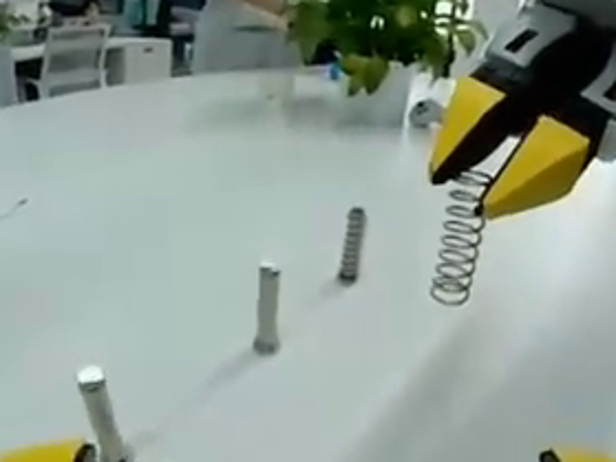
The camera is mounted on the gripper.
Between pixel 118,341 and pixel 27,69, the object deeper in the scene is pixel 27,69.
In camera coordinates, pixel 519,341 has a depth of 29 cm.
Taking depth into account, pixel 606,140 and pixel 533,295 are 23 cm apart.
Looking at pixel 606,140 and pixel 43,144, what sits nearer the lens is pixel 606,140.
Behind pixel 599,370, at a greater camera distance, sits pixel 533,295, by 9 cm.
